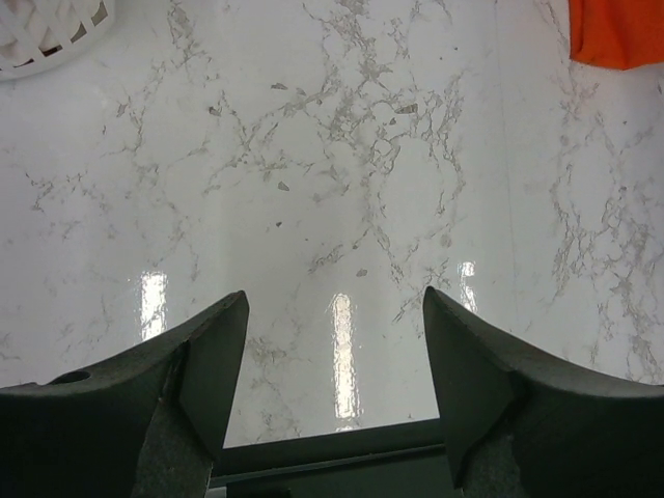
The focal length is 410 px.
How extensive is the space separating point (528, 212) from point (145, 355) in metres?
0.424

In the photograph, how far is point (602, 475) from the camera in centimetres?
5.4

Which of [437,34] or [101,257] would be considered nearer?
[101,257]

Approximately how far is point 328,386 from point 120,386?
0.304 metres

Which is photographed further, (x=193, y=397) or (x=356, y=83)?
(x=356, y=83)

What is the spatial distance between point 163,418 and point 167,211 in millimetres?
278

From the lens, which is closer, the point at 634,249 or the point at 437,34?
the point at 437,34

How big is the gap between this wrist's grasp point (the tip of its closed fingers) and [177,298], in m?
0.219

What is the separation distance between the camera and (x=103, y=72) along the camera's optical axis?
12.74 inches

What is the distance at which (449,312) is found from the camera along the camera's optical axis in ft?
0.388

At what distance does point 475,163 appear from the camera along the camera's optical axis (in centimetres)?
41.5

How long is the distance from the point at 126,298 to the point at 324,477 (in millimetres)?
222

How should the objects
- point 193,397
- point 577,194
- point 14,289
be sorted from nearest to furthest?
point 193,397 → point 14,289 → point 577,194

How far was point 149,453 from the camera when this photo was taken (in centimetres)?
7.4

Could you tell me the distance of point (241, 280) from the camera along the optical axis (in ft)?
1.119

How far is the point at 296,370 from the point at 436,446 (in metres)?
0.155

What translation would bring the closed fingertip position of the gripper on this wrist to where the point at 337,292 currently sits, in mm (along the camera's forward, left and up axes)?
(215, -2, -18)

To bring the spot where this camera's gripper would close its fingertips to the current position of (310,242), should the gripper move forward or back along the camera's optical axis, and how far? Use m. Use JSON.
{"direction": "forward", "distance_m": 0.211}

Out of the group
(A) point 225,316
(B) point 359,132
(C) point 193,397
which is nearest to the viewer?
(C) point 193,397

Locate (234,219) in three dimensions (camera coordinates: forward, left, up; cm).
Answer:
(34.4, 8.7, 2.6)

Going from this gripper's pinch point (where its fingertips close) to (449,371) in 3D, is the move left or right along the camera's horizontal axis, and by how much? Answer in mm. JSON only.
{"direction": "right", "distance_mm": 34}

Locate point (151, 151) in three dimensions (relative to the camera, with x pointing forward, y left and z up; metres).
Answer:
(0.329, 0.151, 0.080)

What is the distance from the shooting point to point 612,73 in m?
0.480

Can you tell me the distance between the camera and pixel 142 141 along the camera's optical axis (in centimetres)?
32.8

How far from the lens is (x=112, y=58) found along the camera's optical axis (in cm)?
32.6

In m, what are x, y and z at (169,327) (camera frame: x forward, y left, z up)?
(0.323, 0.134, -0.061)

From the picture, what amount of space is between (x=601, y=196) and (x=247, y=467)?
0.464m
